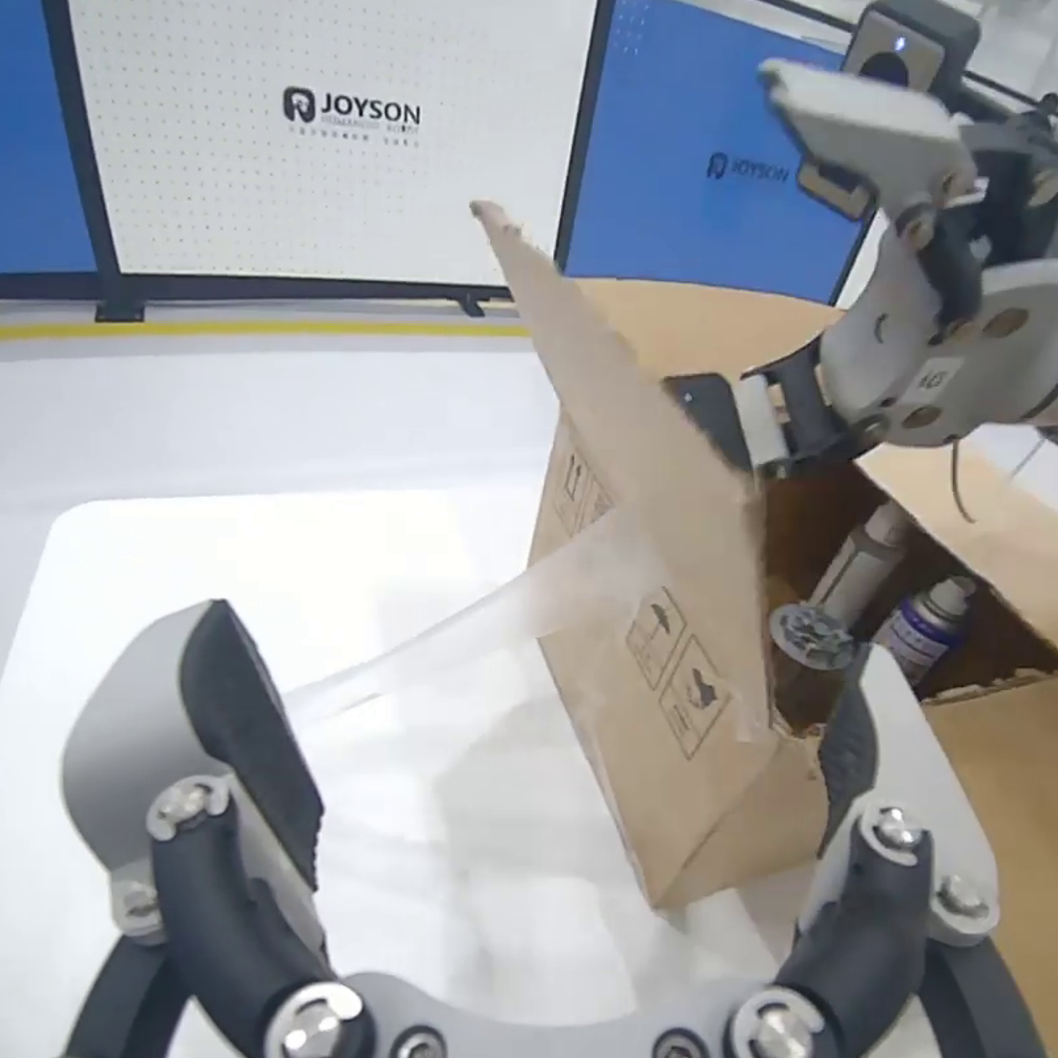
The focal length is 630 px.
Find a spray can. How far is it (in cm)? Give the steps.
Location: (924, 621)
Opposite edges: (904, 598), (956, 644)
Span in pixels = sqrt((956 - 904)^2 + (644 - 598)^2) = 69 px
Physical span: about 4.1 cm
Distance = focal length * physical span / span in pixels = 630 * 4.1 / 69 = 37.4 cm
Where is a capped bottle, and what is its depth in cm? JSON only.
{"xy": [853, 576], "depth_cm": 44.7}
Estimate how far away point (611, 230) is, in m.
2.30
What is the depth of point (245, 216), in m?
1.86
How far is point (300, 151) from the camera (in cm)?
180.1
